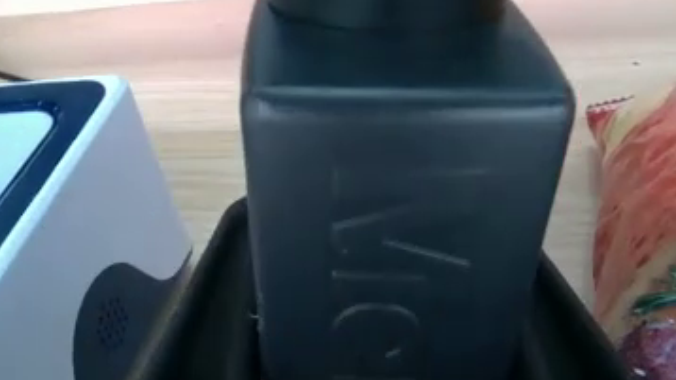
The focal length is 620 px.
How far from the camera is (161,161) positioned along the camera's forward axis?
27.8 centimetres

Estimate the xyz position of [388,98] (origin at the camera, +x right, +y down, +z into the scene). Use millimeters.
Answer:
(5, -9, 63)

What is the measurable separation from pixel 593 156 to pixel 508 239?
0.169 meters

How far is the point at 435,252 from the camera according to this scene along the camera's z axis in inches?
2.85

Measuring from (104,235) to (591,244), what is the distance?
13.9 cm

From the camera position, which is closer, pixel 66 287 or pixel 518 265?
pixel 518 265

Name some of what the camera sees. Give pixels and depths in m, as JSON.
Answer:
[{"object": "bottle", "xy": [391, 276], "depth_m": 0.074}]

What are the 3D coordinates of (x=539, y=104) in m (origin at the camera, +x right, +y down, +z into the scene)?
(0.020, -0.009, 0.064)

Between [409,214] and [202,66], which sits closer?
[409,214]

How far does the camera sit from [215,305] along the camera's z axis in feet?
0.308

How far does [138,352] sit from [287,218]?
4.67 inches

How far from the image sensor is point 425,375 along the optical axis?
8.4cm

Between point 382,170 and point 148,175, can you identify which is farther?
point 148,175

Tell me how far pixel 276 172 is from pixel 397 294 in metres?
0.022

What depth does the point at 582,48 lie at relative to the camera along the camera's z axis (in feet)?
1.011

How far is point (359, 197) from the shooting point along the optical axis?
6.8 centimetres

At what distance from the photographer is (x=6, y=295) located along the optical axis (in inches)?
4.87

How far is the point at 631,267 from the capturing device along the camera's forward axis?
147mm
